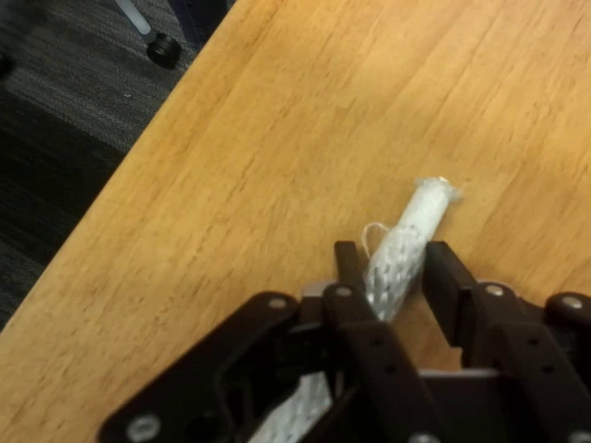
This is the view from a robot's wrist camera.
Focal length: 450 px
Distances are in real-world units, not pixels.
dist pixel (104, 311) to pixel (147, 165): 61 millimeters.
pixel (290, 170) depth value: 187 millimeters.
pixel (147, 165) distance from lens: 191 millimeters.
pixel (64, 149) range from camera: 1038 millimeters.
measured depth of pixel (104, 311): 182 millimeters.
